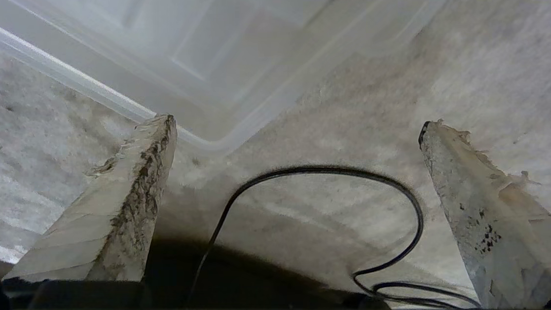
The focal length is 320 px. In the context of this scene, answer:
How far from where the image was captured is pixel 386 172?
0.30m

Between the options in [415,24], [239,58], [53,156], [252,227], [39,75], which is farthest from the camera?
[252,227]

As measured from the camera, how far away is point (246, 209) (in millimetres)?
390

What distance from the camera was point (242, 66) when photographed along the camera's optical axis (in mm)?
221

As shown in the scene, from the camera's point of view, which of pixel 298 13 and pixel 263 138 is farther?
pixel 263 138

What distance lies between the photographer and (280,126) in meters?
0.27

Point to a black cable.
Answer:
(413, 200)

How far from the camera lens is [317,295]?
0.58 metres

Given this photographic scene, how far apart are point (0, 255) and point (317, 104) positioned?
73.8cm

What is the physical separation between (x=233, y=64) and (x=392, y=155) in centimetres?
15.8

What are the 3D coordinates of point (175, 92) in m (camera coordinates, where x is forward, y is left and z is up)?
(0.249, 0.079, 0.050)

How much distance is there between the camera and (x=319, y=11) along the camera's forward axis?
18.5 cm

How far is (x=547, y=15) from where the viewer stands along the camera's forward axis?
0.17 m

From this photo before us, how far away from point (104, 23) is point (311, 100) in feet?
0.49

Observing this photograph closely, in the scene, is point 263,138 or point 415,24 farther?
point 263,138

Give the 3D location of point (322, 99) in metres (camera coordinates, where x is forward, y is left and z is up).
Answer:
(0.239, -0.035, 0.041)

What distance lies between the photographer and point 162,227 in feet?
1.52

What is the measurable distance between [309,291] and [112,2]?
1.747 feet
